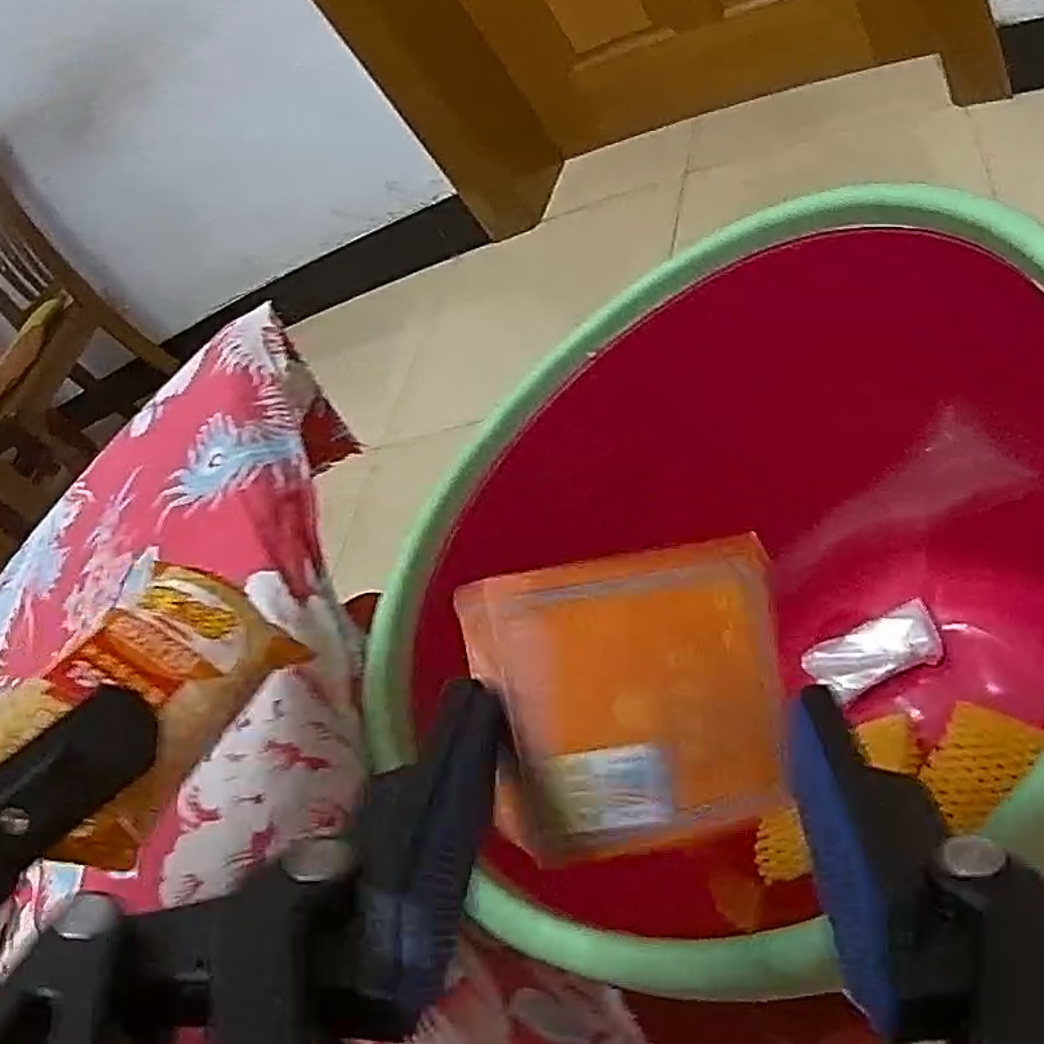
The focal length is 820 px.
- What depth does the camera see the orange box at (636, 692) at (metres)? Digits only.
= 0.119
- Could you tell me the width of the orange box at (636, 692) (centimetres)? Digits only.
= 4.2
